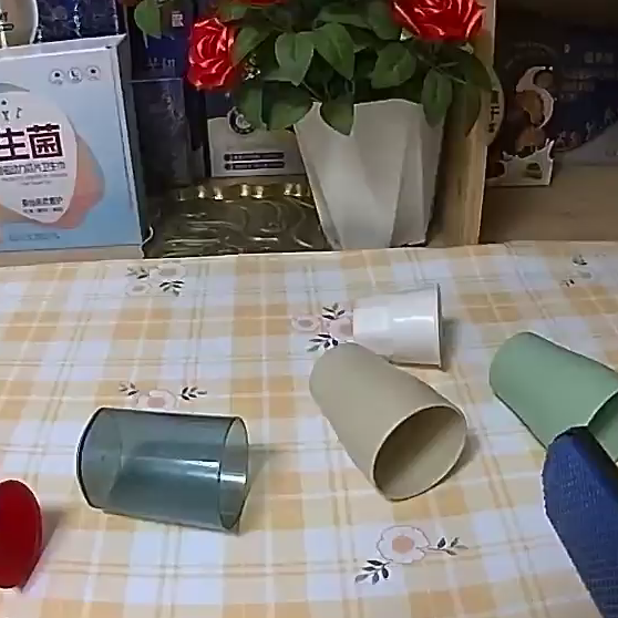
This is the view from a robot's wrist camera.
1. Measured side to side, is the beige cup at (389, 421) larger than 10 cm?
Nope
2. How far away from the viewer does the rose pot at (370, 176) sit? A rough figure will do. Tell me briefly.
The range from the camera to the rose pot at (370, 176) is 68 cm.
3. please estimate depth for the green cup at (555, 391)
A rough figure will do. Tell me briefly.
The green cup at (555, 391) sits 41 cm from the camera.
